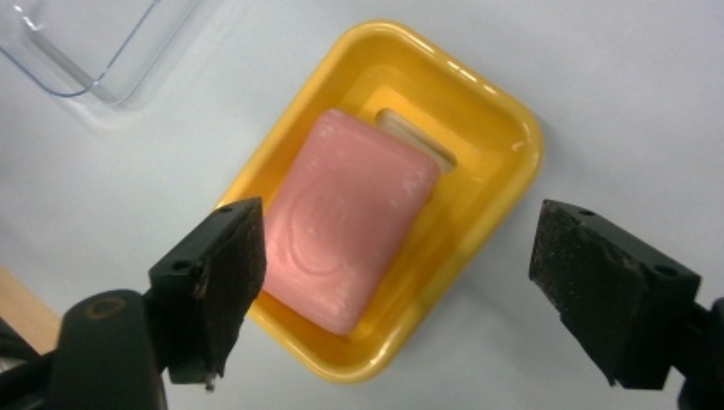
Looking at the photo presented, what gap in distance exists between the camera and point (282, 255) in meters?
0.14

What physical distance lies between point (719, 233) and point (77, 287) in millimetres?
311

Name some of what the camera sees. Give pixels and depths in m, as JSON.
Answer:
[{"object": "dish", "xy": [490, 168], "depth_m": 0.156}, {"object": "soap", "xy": [345, 231], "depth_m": 0.137}]

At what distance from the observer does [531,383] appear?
16.6 cm

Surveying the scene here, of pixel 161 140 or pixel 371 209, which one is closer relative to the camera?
pixel 371 209

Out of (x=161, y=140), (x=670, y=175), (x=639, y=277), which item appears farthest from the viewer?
(x=161, y=140)

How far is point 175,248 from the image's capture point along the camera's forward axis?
2.82 inches

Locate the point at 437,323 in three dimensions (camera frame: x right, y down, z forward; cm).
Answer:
(3.6, 5.5, 17.2)

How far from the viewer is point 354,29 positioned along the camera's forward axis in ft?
0.48

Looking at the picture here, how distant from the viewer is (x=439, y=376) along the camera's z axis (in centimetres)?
17.1

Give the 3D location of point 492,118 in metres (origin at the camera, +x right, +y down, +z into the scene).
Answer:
(0.051, -0.033, 0.144)

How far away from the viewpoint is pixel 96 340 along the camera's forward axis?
55 millimetres

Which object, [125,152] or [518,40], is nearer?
[518,40]

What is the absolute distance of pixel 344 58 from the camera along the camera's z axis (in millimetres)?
149

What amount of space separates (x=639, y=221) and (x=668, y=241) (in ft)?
0.05

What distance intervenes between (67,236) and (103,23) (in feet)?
0.39

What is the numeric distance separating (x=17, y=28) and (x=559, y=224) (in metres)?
0.29

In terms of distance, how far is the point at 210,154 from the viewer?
19.2 centimetres
